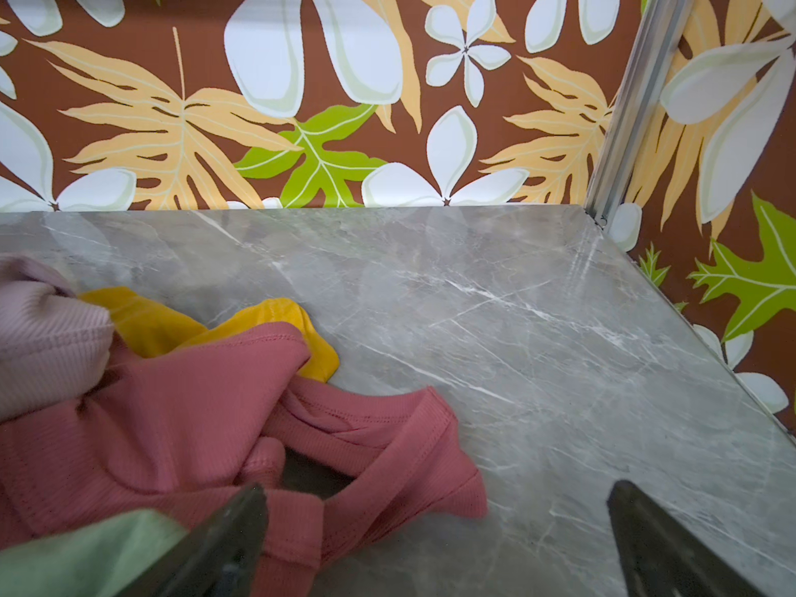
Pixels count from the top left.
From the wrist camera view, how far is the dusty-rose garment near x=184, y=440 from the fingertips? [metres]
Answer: Distance is 0.101 m.
